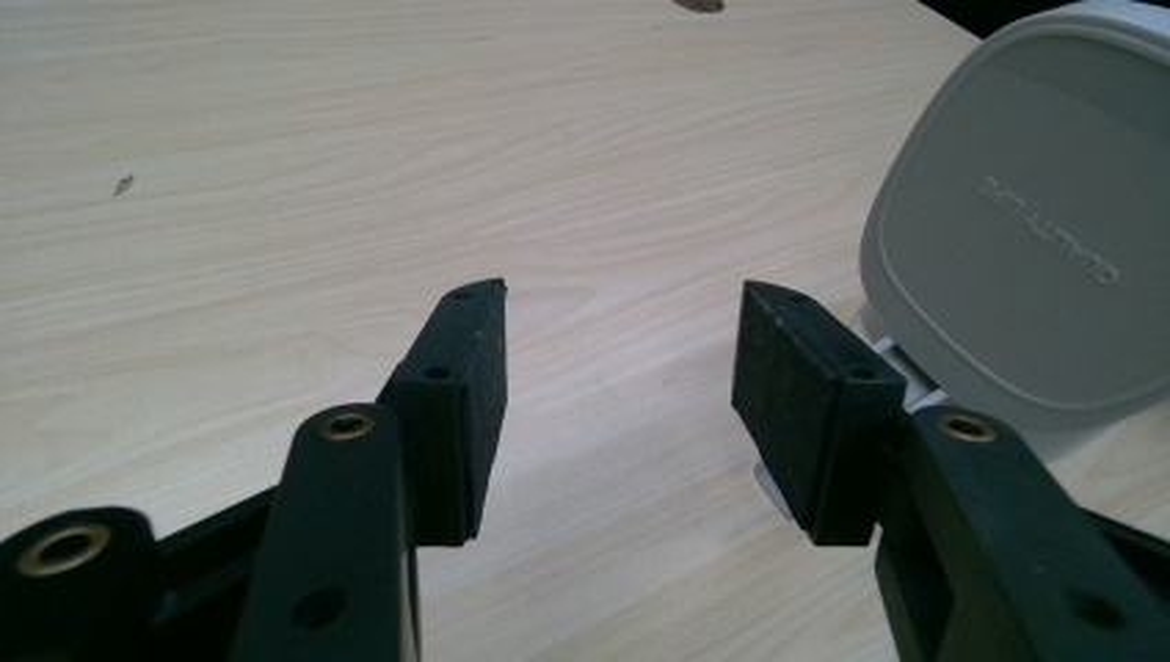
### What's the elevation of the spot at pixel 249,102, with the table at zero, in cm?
0.0 cm.

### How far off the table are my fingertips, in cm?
12.5 cm.

